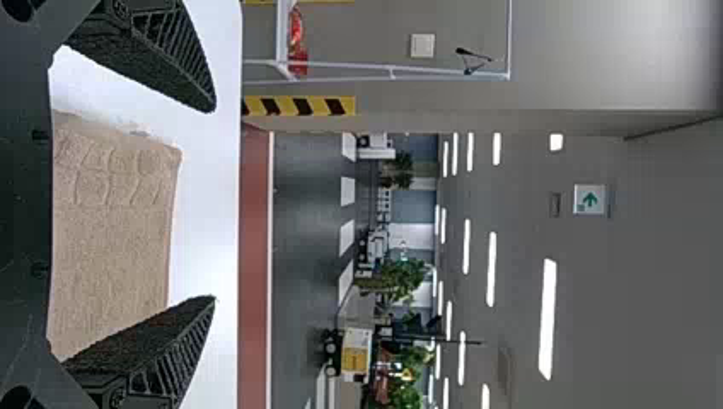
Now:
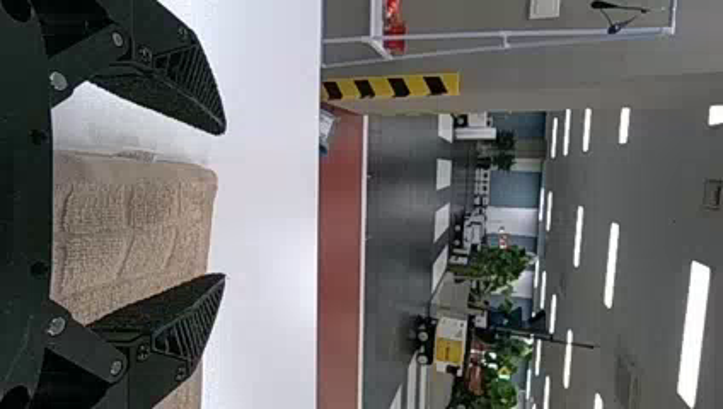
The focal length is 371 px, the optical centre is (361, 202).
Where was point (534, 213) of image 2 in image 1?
[431, 228]
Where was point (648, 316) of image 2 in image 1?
[519, 309]
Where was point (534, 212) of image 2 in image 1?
[431, 227]
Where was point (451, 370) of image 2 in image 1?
[358, 379]
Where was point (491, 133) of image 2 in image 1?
[391, 154]
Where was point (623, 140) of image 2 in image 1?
[496, 162]
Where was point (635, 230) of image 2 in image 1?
[507, 237]
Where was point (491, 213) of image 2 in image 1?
[394, 229]
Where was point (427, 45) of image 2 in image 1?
[327, 71]
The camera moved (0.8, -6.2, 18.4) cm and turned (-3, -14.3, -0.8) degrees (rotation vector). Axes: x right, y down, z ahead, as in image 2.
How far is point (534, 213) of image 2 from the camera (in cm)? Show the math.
Same point in image 1: (431, 228)
Lens distortion: small
Without the rotation = (431, 228) rotated by (3, 14.3, 0.8) degrees = (533, 212)
Parallax in x = 533 − 534 = -1 px, too small to triangulate
Estimated depth ≈ 1084.9 cm
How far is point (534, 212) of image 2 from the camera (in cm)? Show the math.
Same point in image 1: (431, 227)
Lens distortion: small
Without the rotation = (431, 227) rotated by (3, 14.3, 0.8) degrees = (533, 210)
Parallax in y = 210 − 212 = -2 px, too small to triangulate
Estimated depth ≈ 1084.7 cm
